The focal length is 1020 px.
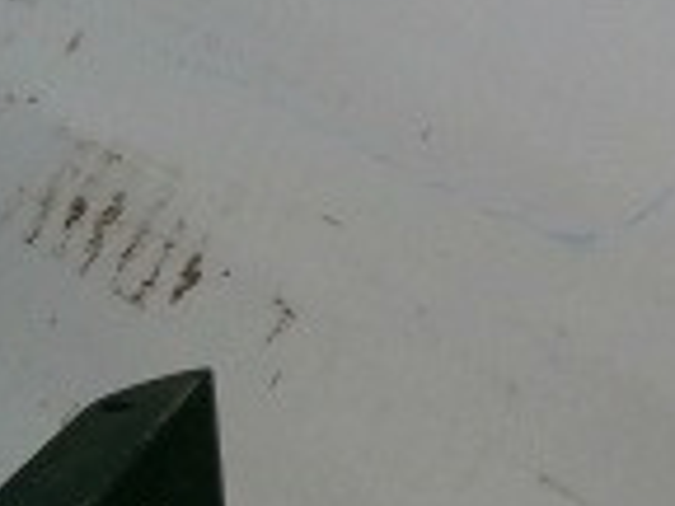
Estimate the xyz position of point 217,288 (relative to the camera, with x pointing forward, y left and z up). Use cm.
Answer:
(32.0, 3.5, -1.1)

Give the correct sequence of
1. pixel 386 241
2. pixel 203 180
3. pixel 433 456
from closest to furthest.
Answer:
pixel 433 456
pixel 386 241
pixel 203 180

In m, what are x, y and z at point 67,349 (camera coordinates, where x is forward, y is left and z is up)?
(0.326, 0.081, -0.030)

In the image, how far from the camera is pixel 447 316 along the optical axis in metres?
0.298

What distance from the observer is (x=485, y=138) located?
0.314m

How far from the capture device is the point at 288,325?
1.016 feet

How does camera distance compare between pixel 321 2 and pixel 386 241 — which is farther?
pixel 321 2

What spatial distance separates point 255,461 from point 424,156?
0.105 m

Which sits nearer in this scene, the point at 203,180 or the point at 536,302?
the point at 536,302

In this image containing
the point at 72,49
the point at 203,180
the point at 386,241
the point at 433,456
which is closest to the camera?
the point at 433,456

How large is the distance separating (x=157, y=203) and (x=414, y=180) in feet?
0.269

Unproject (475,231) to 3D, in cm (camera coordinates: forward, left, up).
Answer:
(30.4, -4.2, 0.6)

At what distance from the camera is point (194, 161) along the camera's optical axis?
337 millimetres

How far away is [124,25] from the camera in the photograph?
1.182ft

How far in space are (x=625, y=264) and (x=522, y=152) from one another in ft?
0.156

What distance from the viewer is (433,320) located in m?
0.298

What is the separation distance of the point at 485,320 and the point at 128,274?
11.2cm

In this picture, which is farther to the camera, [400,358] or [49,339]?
[49,339]

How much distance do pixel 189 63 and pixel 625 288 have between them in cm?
16.0

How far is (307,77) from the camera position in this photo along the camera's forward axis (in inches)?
13.25

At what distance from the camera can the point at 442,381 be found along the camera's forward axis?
29.1 cm

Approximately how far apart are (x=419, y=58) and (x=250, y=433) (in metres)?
0.128

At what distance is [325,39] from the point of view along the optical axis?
1.113 feet
